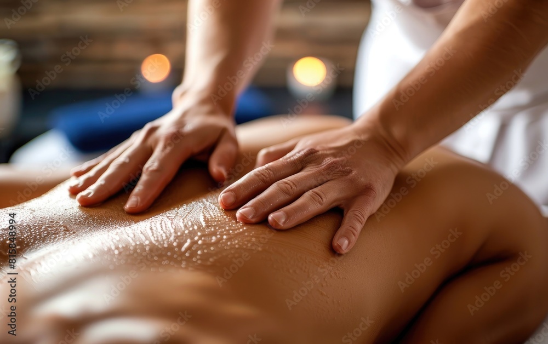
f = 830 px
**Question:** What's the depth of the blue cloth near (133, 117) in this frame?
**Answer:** 136.1 centimeters.

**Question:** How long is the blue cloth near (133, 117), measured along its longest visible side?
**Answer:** 36.0 centimeters.

